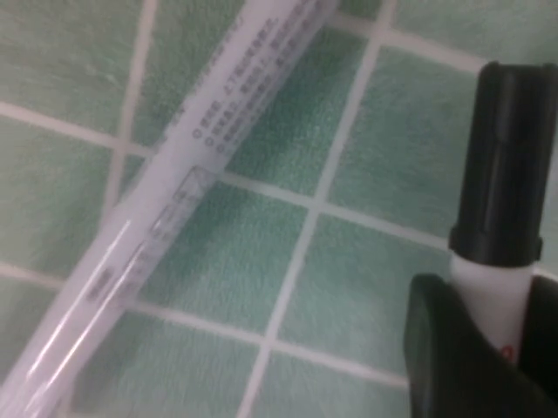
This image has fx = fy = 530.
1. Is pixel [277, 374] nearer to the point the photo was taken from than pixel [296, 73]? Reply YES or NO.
NO
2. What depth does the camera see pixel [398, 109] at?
Looks like 13.9 cm.
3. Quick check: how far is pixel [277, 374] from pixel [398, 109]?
About 8.5 cm, straight-line.
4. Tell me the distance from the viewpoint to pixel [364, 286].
Approximately 15.4 cm.
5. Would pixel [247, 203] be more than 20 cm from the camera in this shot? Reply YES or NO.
NO
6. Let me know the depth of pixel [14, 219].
It's about 14.9 cm away.
